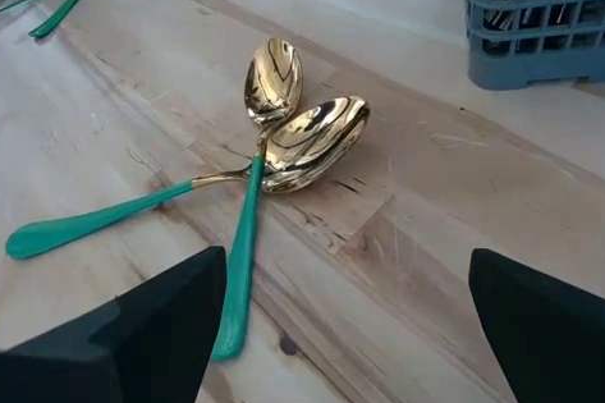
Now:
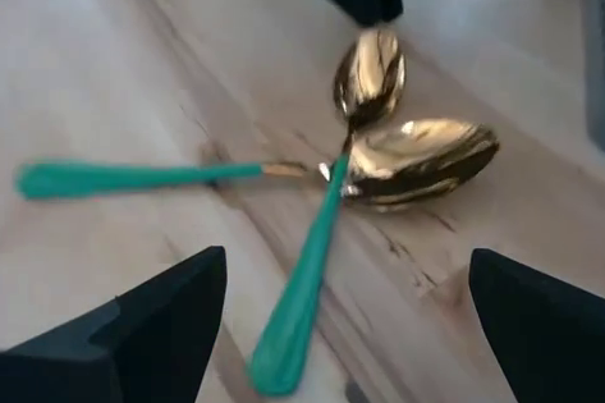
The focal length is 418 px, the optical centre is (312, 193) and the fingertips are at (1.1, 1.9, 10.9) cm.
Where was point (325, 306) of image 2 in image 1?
[257, 280]
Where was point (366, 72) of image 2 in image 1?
[266, 80]
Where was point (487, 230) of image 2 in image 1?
[388, 185]
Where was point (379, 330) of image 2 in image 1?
[303, 289]
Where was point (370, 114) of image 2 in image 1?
[276, 113]
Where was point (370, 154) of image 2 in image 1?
[273, 148]
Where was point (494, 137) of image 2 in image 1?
[366, 104]
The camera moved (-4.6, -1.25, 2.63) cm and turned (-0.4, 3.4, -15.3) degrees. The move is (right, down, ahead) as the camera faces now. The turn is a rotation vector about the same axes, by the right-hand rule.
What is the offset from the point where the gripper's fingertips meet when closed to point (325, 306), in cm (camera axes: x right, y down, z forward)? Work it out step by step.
Match in image 1: (257, 280)
Lens distortion: small
With the camera's turn undone = (257, 280) rotated by (0.4, -3.4, 15.3) degrees = (211, 257)
Disparity in x = 211 - 325 = -114 px
Pixels from centre = 211 - 312 = -101 px
Depth = (focal length · move right - pixels from centre · move ahead) / disparity = (418 · (-4.6) - (-101) · 2.63) / (-114) = (-1922.8 - (-265.63)) / (-114) = -1657.17 / (-114) = 14.5 cm
Right of the camera = (x - centre x) · depth / focal length = (325 - 312) · 14.5 / 418 = 0.5 cm
Down from the camera = (y - centre y) · depth / focal length = (306 - 193) · 14.5 / 418 = 3.9 cm
Offset = (right, down, depth) - fingertips = (0.5, 3.9, 14.5) - (1.1, 1.9, 10.9) = (-0.6, 2.0, 3.6) cm
Between the fingers? no
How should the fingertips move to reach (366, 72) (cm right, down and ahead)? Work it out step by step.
Match in image 1: (266, 80)
Lens distortion: small
With the camera's turn undone = (266, 80) rotated by (0.4, -3.4, 15.3) degrees = (273, 65)
Disparity in x = 273 - 366 = -93 px
Pixels from centre = 273 - 312 = -39 px
Depth = (focal length · move right - pixels from centre · move ahead) / disparity = (418 · (-4.6) - (-39) · 2.63) / (-93) = (-1922.8 - (-102.57)) / (-93) = -1820.23 / (-93) = 19.6 cm
Right of the camera = (x - centre x) · depth / focal length = (366 - 312) · 19.6 / 418 = 2.5 cm
Down from the camera = (y - centre y) · depth / focal length = (72 - 193) · 19.6 / 418 = -5.7 cm
Offset = (right, down, depth) - fingertips = (2.5, -5.7, 19.6) - (1.1, 1.9, 10.9) = (1.4, -7.6, 8.7) cm
Between the fingers? no
